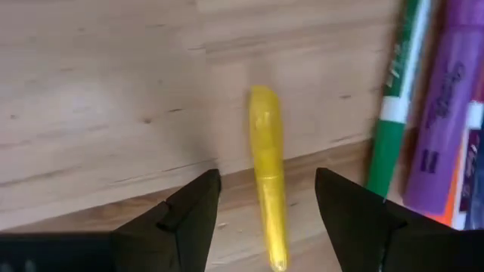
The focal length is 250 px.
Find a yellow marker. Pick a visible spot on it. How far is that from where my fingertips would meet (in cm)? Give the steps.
Where the fingertips would meet: pixel (269, 177), depth ~ 10.9 cm
Yellow marker: pixel (265, 112), depth ~ 10.0 cm
Forward = object depth - fingertip depth = 10.0 - 10.9 = -0.9 cm
Right of the fingertips ~ -0.3 cm
Down from the fingertips ~ -2.8 cm
Total distance = sqrt(forward**2 + right**2 + down**2) = sqrt((-0.9)**2 + (-0.3)**2 + (-2.8)**2) = 3.0 cm
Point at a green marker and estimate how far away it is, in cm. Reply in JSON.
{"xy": [398, 88], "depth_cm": 11.6}
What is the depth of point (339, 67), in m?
0.114
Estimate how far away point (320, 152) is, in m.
0.119
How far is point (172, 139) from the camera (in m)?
0.101
